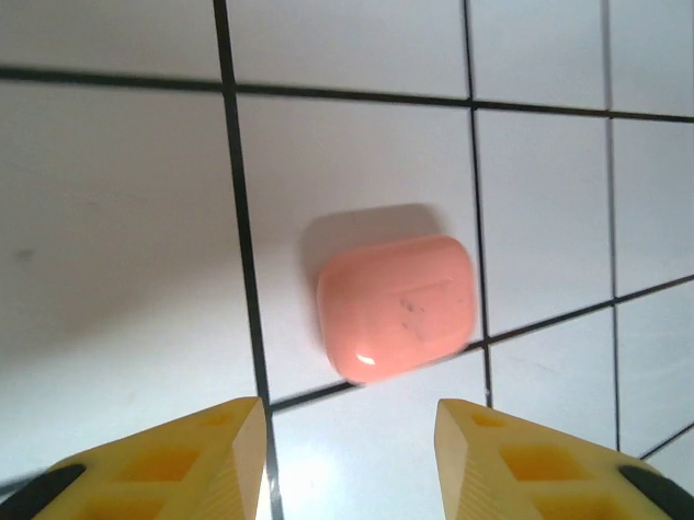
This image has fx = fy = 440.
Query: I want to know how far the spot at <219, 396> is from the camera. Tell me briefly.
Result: Approximately 5.1 inches.
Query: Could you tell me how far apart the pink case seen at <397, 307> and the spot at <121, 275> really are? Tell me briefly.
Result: 3.1 inches
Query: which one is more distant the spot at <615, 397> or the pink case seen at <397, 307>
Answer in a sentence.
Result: I think the spot at <615, 397>.
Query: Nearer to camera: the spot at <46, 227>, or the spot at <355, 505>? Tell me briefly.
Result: The spot at <46, 227>, I think.
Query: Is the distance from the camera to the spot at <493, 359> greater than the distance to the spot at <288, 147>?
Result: yes
